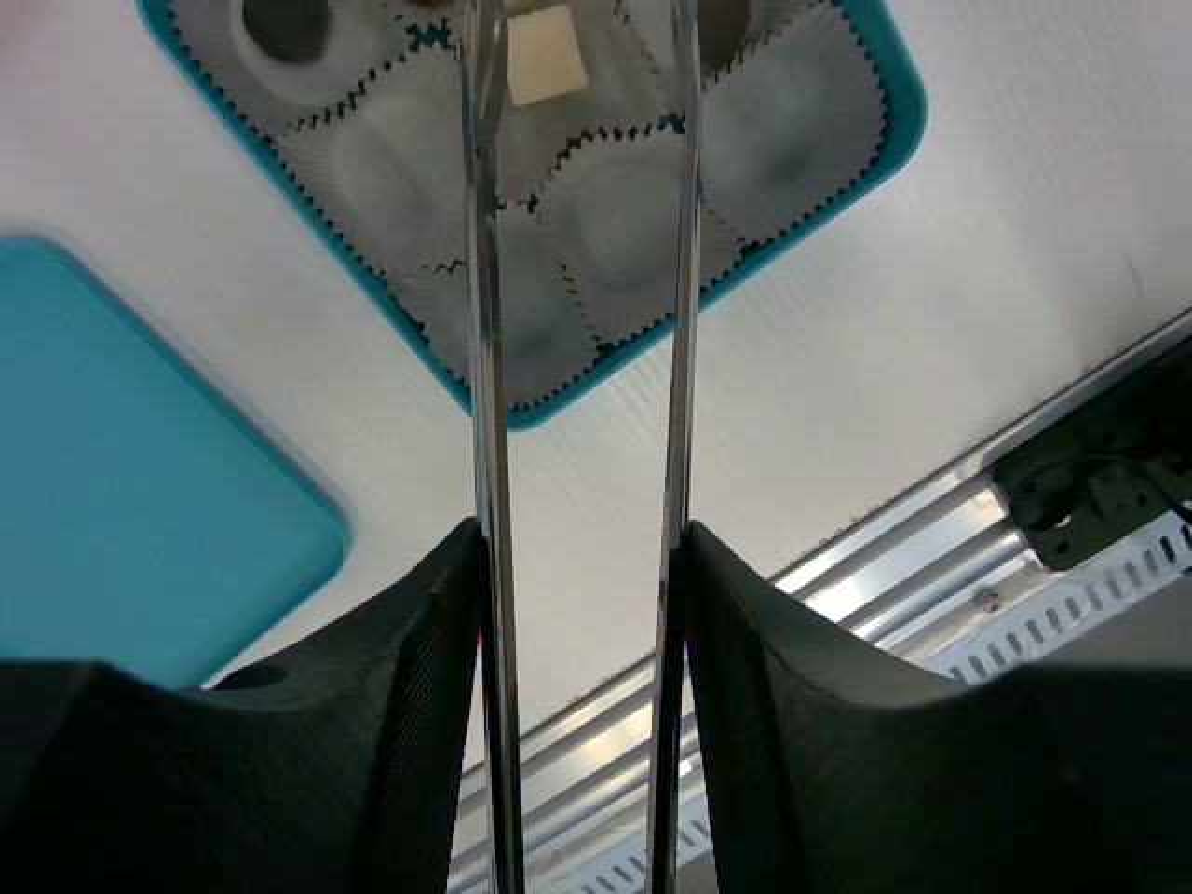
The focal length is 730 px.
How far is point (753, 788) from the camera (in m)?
0.089
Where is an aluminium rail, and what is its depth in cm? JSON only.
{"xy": [913, 563], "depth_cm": 35.6}
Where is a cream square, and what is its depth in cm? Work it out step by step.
Pixel: (544, 56)
Edge pixels: (508, 64), (576, 46)
Apparent size = √((576 - 508)² + (64 - 46)²) = 70 px
True size ≈ 2.4 cm
Distance from the camera = focal length · true size / apparent size = 730 · 2.4 / 70 = 25.0 cm
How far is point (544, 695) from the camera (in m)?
0.372
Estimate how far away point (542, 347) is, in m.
0.288
